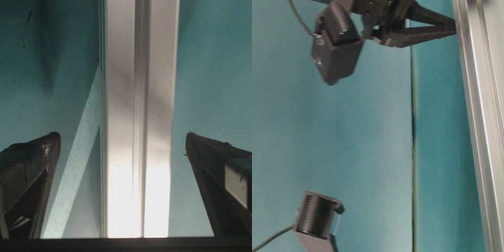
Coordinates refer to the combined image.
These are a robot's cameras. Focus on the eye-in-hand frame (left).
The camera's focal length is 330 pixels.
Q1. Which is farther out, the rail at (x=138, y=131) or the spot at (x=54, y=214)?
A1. the spot at (x=54, y=214)

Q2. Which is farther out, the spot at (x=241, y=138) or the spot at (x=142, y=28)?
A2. the spot at (x=241, y=138)

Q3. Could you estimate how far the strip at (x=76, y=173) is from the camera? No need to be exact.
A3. 21 centimetres

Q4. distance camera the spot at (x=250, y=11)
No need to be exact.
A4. 20 centimetres

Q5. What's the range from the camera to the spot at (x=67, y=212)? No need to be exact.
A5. 22 centimetres

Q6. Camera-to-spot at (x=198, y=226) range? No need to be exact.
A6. 24 centimetres

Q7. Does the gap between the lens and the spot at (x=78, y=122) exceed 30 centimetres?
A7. no

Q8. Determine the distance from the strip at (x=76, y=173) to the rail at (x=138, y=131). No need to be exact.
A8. 7 centimetres

